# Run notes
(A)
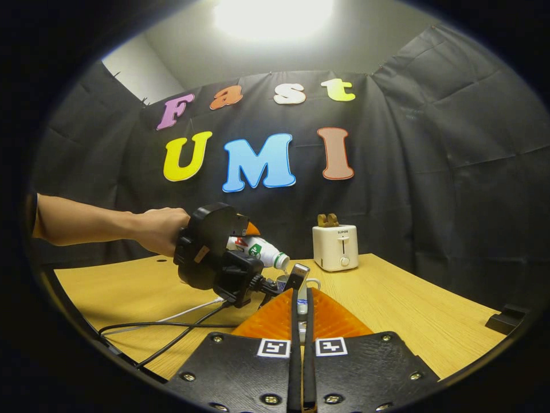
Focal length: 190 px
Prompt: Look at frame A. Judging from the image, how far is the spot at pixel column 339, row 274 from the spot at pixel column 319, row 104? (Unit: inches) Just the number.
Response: 39.0

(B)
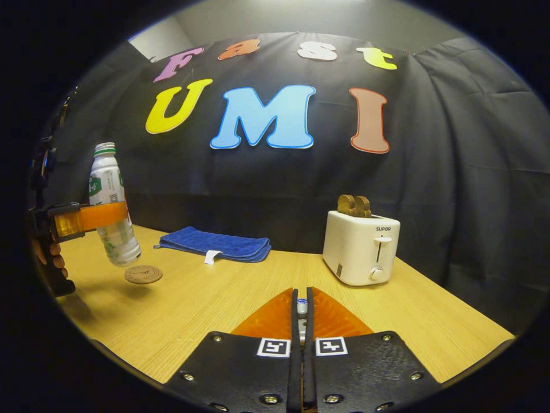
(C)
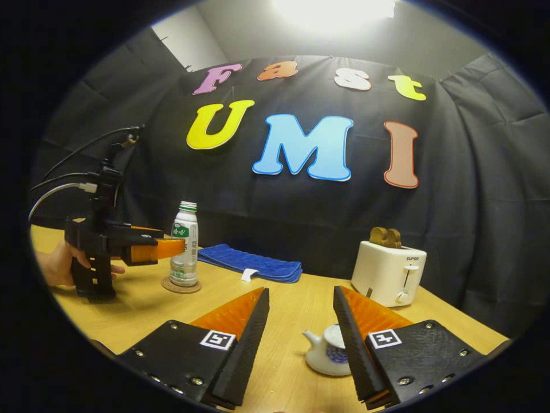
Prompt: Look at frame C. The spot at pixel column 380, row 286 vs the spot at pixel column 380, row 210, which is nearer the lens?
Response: spot at pixel column 380, row 286

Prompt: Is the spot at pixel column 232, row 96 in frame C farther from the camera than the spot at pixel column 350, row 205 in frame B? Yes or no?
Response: yes

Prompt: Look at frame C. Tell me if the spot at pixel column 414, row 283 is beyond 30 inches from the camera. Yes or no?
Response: no

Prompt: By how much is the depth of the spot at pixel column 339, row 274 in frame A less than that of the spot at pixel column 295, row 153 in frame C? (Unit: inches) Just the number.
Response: 5.9

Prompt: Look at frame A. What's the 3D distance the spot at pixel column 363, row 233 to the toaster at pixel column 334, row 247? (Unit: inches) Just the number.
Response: 12.1

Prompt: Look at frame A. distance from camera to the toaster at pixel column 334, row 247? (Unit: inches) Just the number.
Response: 20.8

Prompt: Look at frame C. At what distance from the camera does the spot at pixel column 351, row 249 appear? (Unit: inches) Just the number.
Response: 22.4

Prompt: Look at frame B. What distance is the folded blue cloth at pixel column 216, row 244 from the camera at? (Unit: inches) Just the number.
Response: 21.4

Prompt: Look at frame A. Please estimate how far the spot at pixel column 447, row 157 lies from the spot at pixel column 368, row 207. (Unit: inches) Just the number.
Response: 17.7

